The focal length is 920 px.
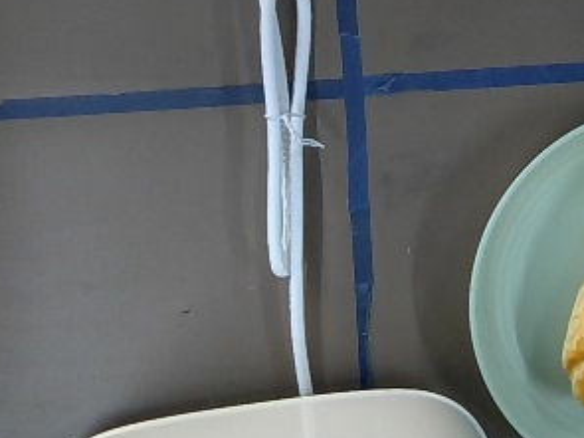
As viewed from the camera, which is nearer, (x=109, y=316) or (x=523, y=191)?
(x=523, y=191)

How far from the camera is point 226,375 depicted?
491 millimetres

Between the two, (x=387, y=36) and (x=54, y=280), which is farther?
(x=54, y=280)

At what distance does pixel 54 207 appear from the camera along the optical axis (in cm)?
48.3

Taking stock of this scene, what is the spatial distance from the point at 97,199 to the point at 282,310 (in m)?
0.109

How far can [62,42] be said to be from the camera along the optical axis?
47.0 cm

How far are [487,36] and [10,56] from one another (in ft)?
0.782

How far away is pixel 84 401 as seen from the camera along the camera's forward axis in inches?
19.60

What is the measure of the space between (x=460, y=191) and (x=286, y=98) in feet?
0.333

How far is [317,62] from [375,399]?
173 millimetres

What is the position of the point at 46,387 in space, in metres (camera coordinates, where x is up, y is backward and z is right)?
(-0.088, -0.498, -0.127)

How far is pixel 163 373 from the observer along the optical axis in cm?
49.3

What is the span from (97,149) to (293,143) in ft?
0.331

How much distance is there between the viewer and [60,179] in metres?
0.481

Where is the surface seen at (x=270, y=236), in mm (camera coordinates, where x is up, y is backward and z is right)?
(-9, -456, -10)

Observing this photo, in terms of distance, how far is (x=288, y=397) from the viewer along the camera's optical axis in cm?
49.0

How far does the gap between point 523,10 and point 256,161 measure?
156 mm

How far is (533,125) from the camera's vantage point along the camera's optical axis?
1.513ft

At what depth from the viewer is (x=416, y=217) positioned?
47.2 centimetres

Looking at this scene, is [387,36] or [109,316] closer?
[387,36]

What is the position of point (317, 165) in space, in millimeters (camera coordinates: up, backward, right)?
(27, -471, 13)
